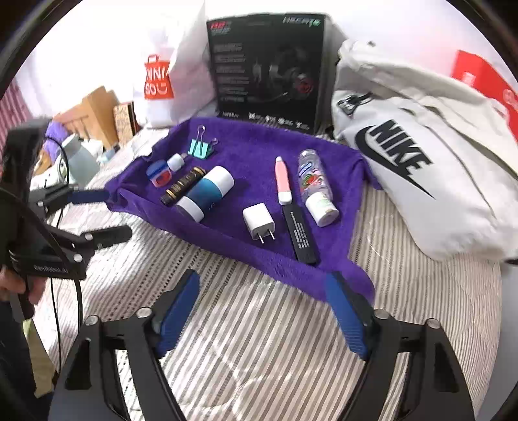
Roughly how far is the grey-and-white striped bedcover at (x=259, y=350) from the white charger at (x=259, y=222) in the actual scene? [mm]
approx 130 mm
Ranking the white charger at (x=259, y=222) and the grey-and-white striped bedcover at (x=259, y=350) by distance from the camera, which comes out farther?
That's the white charger.
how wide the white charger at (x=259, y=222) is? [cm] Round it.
Just about 3 cm.
